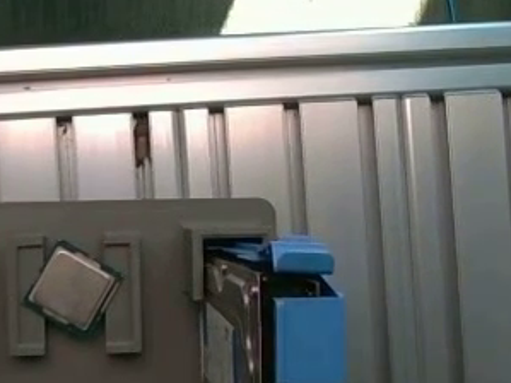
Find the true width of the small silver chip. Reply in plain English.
Something like 3.5 cm.
